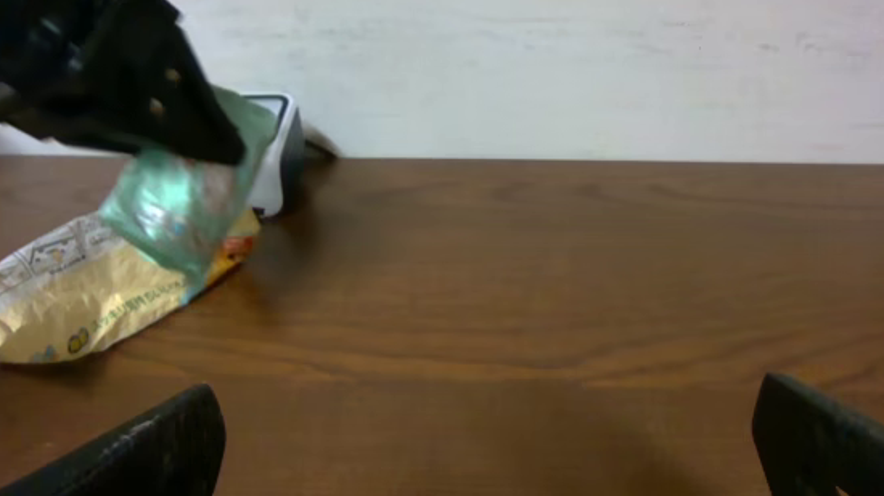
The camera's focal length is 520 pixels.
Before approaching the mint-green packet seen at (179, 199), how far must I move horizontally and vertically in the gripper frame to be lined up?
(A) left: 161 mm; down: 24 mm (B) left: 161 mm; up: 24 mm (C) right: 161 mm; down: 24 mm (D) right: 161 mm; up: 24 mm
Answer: (A) left: 161 mm; down: 24 mm
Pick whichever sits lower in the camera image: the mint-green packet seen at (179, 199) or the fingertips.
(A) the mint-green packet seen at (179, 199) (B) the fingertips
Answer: (B) the fingertips
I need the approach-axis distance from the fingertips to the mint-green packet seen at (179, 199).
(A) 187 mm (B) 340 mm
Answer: (A) 187 mm
